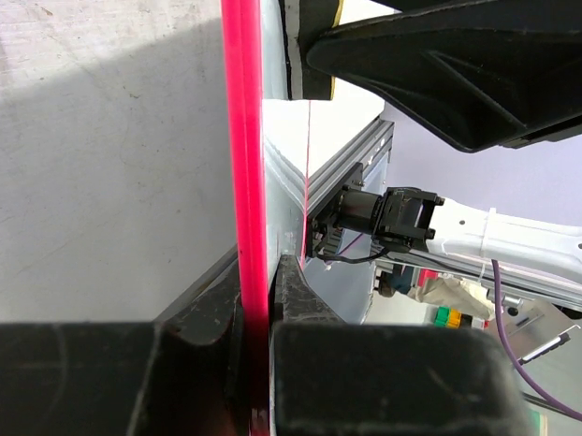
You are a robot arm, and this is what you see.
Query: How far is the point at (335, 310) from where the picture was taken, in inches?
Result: around 29.6 in
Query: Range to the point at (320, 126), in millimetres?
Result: around 456 mm
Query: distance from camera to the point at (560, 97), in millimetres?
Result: around 118 mm
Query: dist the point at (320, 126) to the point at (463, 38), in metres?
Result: around 0.357 m
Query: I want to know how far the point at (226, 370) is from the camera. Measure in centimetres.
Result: around 6.2 cm
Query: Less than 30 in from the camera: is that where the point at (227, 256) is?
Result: yes
